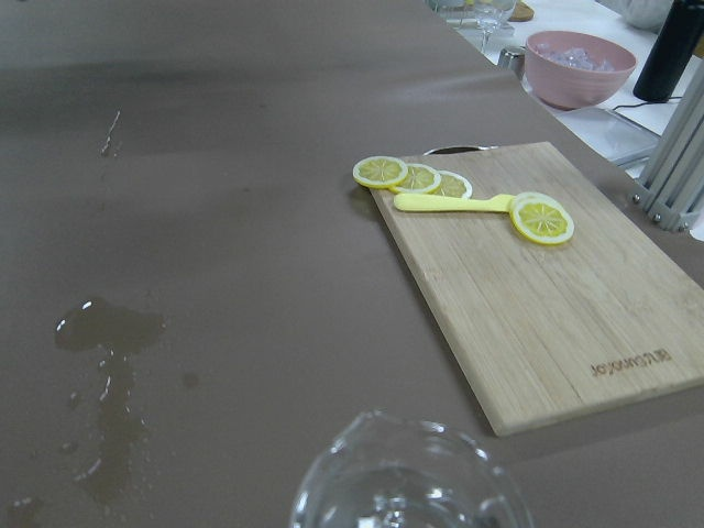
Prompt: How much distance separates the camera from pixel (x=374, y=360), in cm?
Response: Approx. 39 cm

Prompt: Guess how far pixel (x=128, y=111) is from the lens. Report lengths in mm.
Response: Approx. 637 mm

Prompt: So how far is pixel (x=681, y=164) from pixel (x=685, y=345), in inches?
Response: Approx. 8 in

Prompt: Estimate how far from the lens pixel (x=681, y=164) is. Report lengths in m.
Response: Approx. 0.49 m

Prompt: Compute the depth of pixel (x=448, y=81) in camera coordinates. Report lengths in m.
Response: Approx. 0.76 m

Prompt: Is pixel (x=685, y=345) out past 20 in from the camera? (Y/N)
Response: N

